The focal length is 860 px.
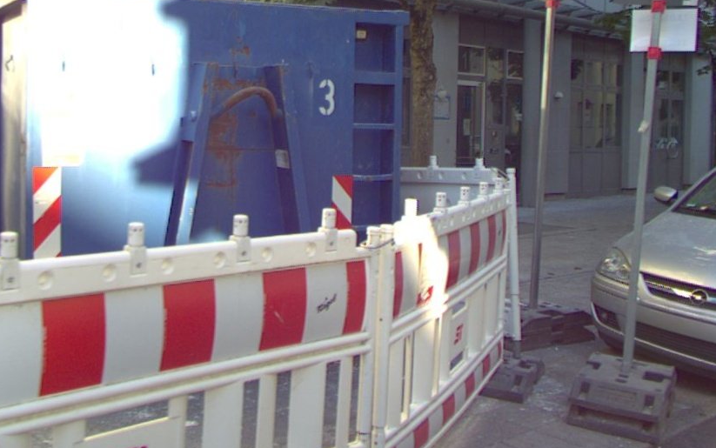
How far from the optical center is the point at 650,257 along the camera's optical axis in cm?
575

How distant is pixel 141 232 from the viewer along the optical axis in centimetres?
452

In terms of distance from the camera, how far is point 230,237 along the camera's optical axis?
4856mm

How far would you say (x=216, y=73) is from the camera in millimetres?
4675

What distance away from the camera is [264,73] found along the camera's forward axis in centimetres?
487

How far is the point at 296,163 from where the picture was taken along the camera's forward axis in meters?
4.84

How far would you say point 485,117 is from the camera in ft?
55.6

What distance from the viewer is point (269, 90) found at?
4.88 m

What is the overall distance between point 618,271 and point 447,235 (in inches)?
88.9

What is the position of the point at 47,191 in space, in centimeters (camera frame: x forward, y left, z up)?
(418, 156, 15)

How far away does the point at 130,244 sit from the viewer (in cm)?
450

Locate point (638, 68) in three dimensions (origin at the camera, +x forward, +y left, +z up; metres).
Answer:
(21.28, -6.26, 3.47)

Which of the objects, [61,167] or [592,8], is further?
[592,8]

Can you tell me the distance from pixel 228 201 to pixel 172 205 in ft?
1.08

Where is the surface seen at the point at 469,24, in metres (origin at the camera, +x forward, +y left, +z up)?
(16.53, -2.01, 3.56)

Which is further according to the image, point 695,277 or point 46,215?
point 695,277

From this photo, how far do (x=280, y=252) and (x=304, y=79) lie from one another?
0.98 meters

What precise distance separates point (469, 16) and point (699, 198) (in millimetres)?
10517

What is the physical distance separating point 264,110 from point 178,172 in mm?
629

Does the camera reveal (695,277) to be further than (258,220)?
Yes

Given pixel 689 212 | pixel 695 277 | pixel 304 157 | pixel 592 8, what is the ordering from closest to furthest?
pixel 304 157, pixel 695 277, pixel 689 212, pixel 592 8

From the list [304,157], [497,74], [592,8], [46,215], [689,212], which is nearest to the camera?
[46,215]

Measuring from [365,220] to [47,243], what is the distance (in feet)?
6.52
